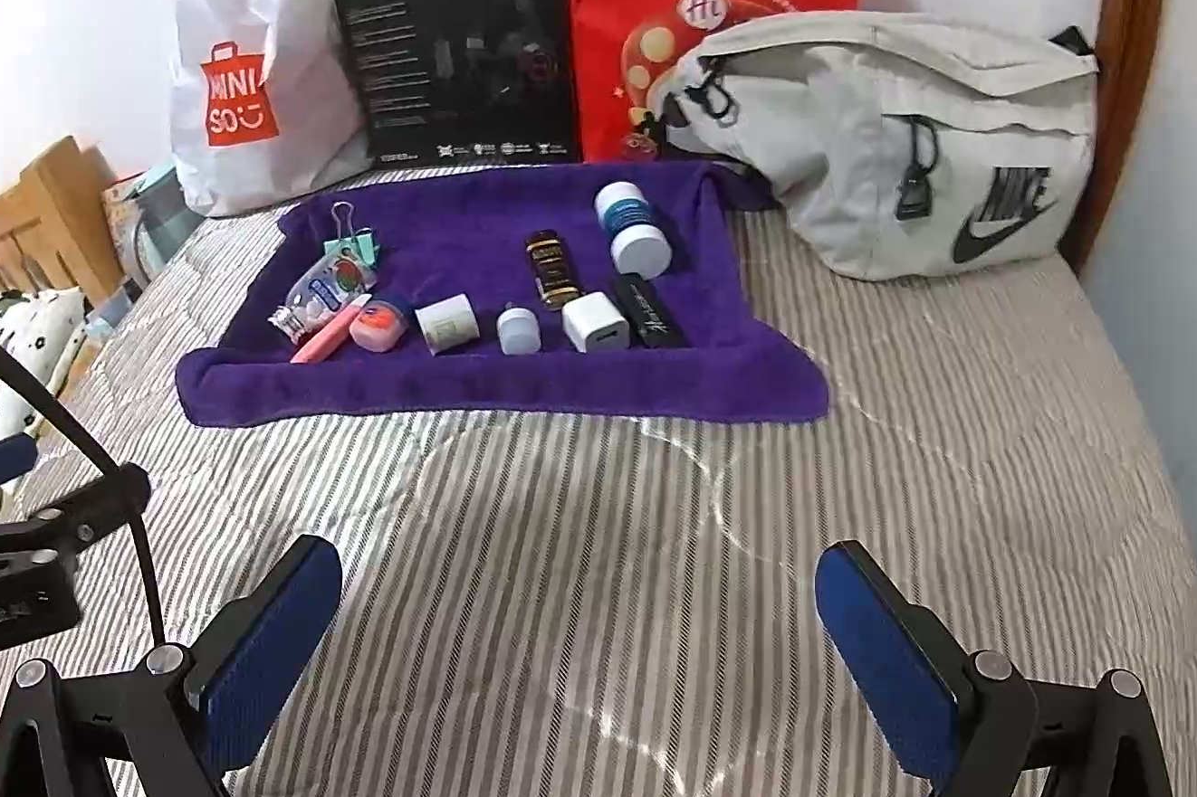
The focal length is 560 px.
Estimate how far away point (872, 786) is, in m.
0.160
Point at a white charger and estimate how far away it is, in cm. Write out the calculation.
Location: (598, 321)
Opposite edges: (562, 324), (625, 319)
Size in the image = sqrt((625 - 562)^2 + (324 - 319)^2) = 63 px
Actual size ≈ 3.6 cm
Distance = focal length * actual size / size in the image = 560 * 3.6 / 63 = 32.0 cm
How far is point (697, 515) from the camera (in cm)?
25.7
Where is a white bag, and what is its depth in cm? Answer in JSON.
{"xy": [251, 75], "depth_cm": 37.5}
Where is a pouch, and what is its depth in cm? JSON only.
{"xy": [912, 127], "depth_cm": 27.0}
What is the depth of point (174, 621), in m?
0.226
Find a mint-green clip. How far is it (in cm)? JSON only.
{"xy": [354, 247], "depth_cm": 39.5}
